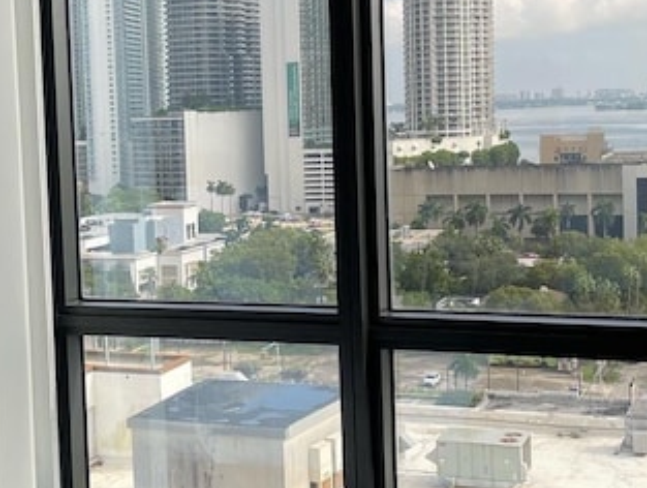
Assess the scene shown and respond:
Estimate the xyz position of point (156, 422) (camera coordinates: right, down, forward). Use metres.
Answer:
(-0.38, 0.41, 3.05)

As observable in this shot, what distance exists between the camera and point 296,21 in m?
2.86

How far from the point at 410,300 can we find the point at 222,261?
17.1 inches

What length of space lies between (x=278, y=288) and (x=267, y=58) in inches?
19.7

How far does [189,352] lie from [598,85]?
1.06 meters

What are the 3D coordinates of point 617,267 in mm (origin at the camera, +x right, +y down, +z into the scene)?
(574, 46, 2707)

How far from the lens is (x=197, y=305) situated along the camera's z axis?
299 centimetres

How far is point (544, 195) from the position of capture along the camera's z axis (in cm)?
274

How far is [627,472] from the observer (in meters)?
2.74

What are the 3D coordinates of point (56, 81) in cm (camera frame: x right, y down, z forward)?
(-61, -37, 301)

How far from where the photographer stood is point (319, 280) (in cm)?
290

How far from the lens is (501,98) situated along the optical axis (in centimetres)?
275

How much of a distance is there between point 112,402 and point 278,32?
93 cm

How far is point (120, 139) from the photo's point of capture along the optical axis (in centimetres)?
303

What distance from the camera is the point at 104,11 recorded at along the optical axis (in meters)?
3.00

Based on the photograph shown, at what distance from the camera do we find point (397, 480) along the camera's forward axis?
2888 millimetres

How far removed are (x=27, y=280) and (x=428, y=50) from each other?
1.02m

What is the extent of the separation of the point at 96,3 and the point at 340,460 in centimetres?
116
